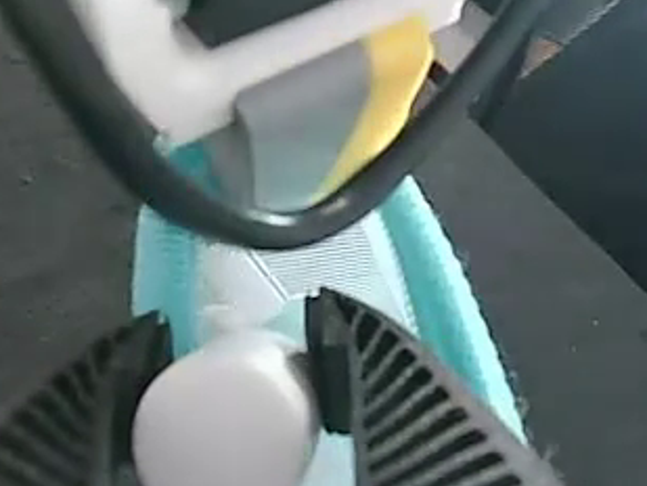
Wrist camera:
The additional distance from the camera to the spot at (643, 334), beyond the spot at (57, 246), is 13.1 centimeters.
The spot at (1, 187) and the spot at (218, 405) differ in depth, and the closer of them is the spot at (218, 405).
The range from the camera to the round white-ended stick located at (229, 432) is 11.9 centimeters.
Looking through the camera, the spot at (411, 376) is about 11.4 centimeters away.
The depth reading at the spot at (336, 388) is 12.2 centimeters.
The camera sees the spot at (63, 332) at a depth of 27.1 centimeters.
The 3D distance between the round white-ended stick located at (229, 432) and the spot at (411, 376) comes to 2.4 centimeters.
